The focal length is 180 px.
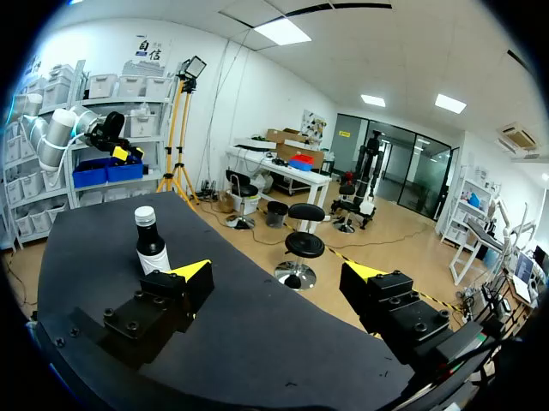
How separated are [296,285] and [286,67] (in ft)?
11.929

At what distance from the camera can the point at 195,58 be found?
115.0cm

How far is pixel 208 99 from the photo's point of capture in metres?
2.110

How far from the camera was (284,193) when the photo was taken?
3.517m

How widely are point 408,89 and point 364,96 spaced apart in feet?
4.494

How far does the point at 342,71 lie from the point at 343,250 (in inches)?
117.21

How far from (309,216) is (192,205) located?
5.732 ft

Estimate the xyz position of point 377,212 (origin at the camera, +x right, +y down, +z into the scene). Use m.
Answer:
(2.089, 0.202, 3.454)

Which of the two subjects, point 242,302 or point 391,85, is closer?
point 242,302

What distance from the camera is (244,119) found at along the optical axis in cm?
273.0

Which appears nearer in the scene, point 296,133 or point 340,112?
point 296,133

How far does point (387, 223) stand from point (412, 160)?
2.354 m

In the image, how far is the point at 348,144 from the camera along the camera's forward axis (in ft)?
16.605

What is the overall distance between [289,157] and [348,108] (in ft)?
11.203

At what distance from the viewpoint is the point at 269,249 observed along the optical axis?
5.918 feet

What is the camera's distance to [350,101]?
4.119 m

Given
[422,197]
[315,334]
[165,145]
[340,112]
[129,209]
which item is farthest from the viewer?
[340,112]

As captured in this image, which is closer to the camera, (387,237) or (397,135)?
(387,237)

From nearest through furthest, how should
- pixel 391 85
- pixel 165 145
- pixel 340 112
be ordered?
pixel 165 145, pixel 391 85, pixel 340 112

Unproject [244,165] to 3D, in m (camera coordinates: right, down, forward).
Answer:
(-0.541, -0.584, 2.727)

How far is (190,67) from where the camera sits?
1202mm

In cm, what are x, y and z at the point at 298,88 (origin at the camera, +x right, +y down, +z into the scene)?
(41.4, -248.7, 333.7)

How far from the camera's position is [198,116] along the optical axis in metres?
2.127
